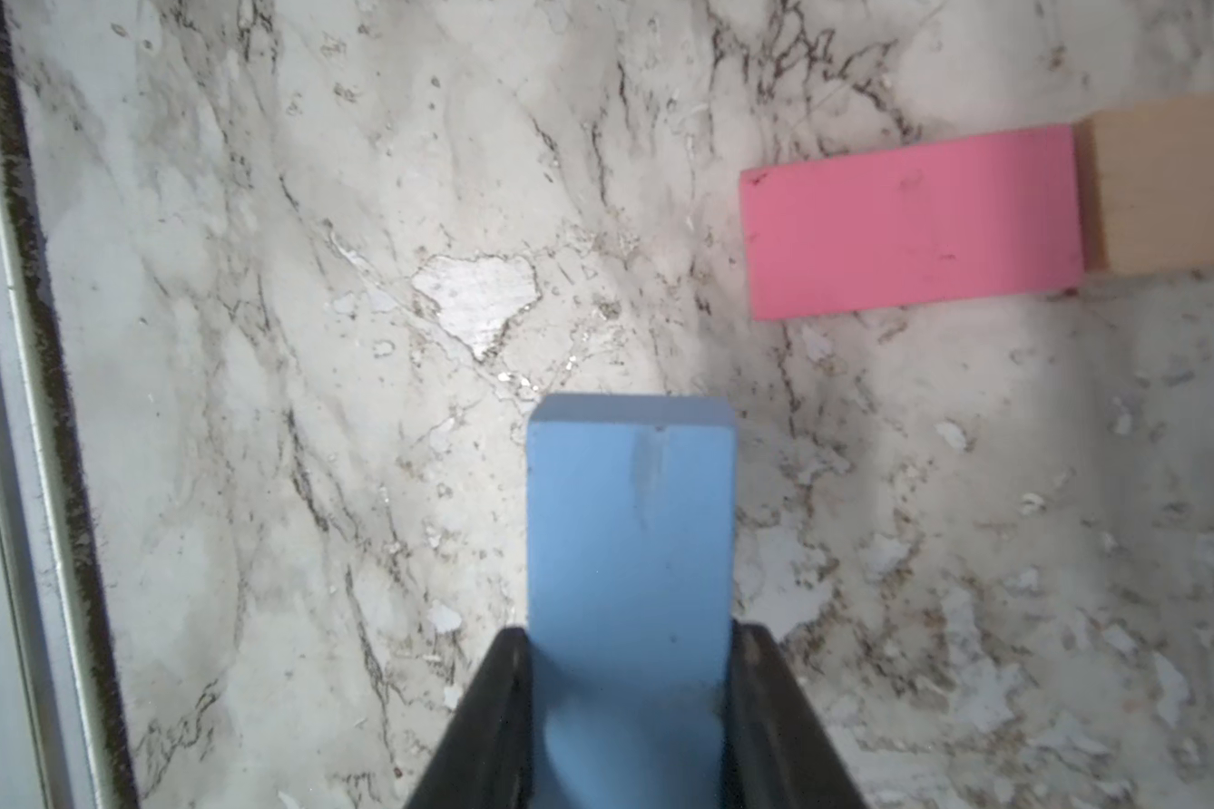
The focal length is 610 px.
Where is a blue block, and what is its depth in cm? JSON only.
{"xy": [626, 457], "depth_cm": 8.2}
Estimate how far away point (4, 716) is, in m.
0.172
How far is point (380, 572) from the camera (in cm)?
15.5
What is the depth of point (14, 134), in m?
0.168
